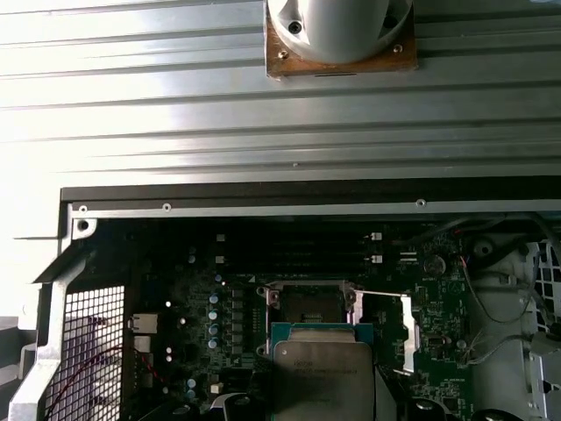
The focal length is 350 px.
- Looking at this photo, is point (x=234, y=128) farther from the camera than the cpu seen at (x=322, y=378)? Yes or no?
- yes
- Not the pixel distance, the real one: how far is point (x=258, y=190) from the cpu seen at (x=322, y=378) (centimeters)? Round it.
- approx. 10cm
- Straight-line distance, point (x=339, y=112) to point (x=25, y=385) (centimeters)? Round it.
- approx. 34cm
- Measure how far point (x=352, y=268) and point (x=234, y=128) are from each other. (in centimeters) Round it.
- approx. 19cm
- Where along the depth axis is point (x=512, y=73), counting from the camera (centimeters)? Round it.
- approx. 36cm
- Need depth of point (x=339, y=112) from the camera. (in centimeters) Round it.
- approx. 37cm
